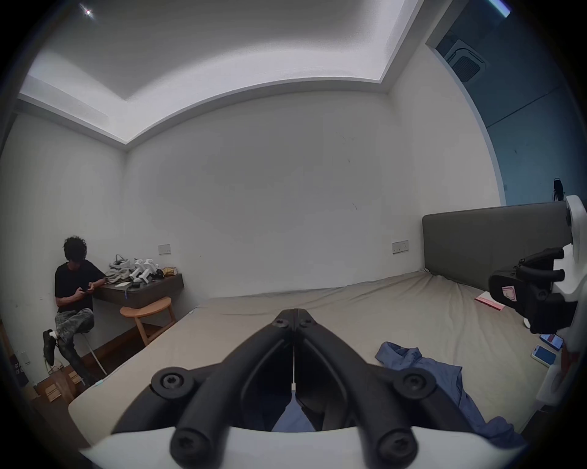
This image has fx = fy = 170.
Distance of the spot at <203, 292> from the lens? Roughly 4.7 feet
How far is the spot at <161, 182> from me, looking through this camera? Roughly 4.6 feet
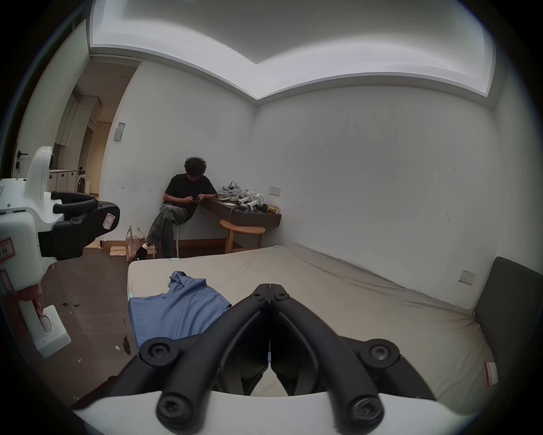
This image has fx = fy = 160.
Distance of the spot at <242, 183> from the lens? Roughly 7.8 feet
How far is the spot at <275, 142> from me, looking through this camera? Roughly 6.4 feet
